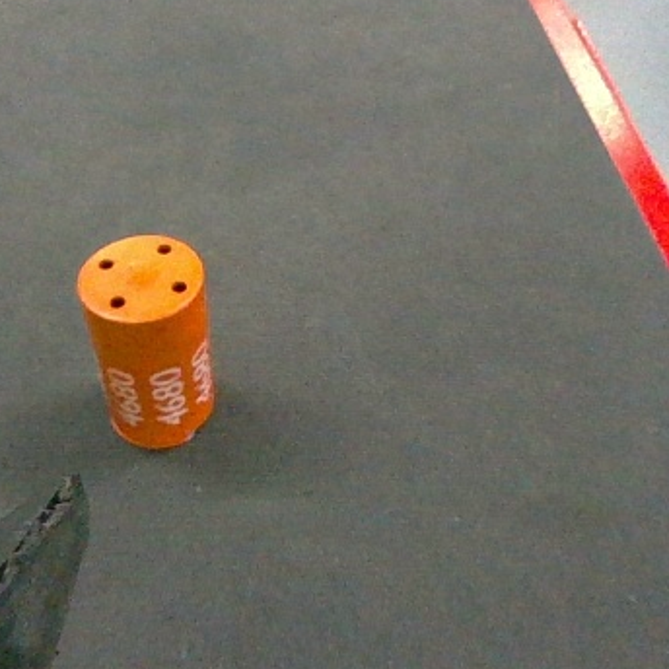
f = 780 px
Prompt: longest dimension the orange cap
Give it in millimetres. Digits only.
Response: 88

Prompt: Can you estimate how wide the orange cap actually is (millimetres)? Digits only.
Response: 41

